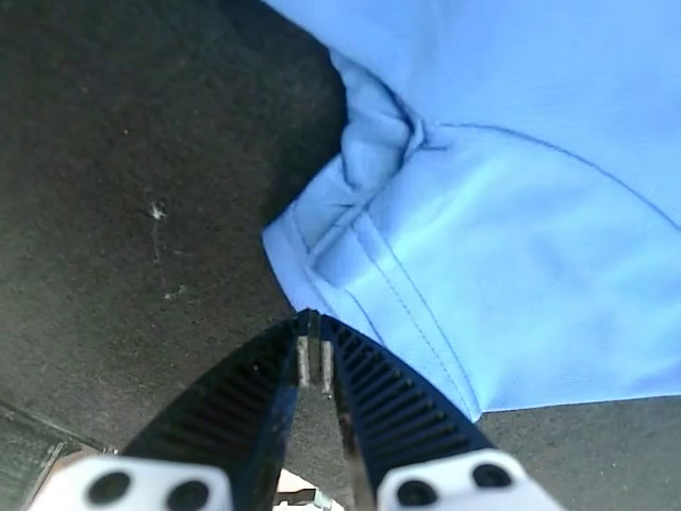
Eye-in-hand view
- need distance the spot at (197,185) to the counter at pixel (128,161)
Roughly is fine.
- 0.02 metres.
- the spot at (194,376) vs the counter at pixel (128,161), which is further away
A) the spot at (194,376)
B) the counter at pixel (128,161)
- A
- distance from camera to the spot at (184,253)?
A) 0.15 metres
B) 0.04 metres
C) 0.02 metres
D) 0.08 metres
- A
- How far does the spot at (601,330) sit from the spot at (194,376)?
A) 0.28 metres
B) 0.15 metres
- B
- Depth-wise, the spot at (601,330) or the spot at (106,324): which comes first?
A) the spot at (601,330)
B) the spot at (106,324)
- A
